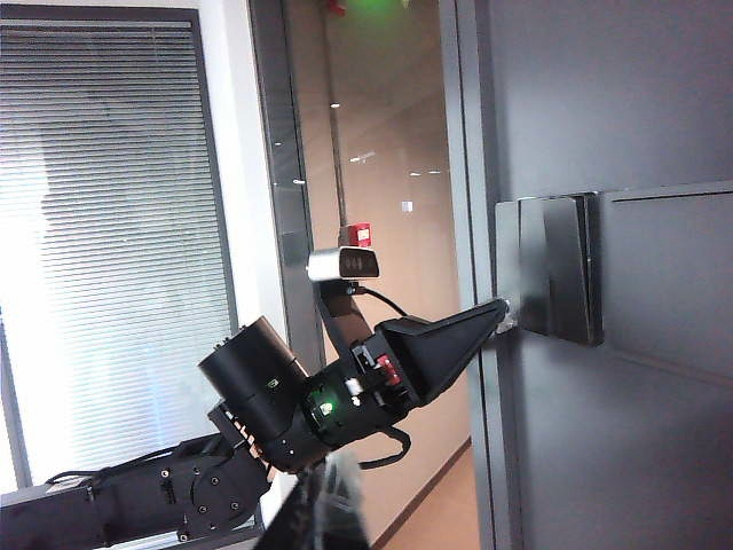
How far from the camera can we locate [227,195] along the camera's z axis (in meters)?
1.71

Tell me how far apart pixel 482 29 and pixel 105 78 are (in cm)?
162.7

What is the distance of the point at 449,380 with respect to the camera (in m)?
0.34

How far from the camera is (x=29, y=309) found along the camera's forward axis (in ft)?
5.11

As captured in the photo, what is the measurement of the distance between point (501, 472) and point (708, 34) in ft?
0.97

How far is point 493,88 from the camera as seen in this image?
348 mm

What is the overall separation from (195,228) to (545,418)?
5.241ft

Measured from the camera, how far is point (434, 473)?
2.54 m

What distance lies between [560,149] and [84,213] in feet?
5.41

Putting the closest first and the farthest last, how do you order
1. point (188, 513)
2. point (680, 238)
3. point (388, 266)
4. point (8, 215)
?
1. point (680, 238)
2. point (188, 513)
3. point (8, 215)
4. point (388, 266)

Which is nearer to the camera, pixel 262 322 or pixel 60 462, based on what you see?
pixel 262 322

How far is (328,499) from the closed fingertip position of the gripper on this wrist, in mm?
10

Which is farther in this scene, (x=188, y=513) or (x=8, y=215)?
(x=8, y=215)

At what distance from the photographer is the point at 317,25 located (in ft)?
5.67

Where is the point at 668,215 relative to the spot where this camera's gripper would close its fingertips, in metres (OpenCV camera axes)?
(0.140, -0.063, 0.137)

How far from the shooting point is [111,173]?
1638mm

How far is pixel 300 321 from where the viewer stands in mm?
1525

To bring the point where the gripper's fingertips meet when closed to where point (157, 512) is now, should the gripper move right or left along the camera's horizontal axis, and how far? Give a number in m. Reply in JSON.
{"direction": "left", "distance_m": 0.147}

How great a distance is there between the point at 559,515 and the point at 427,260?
1951 millimetres

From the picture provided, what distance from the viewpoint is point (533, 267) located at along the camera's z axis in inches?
12.56

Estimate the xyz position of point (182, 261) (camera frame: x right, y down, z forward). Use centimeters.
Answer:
(-63.4, -3.8, 173.9)

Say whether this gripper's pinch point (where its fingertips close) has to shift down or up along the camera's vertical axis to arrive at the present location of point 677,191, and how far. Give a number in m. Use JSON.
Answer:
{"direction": "up", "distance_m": 0.072}

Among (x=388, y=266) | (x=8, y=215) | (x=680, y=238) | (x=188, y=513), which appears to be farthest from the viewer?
(x=388, y=266)

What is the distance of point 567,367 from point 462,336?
2.60 inches

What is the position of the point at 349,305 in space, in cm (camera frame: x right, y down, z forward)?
(-1.7, 2.3, 37.6)

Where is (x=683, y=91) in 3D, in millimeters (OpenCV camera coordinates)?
(136, -80, 229)

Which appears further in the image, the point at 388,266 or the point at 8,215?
the point at 388,266
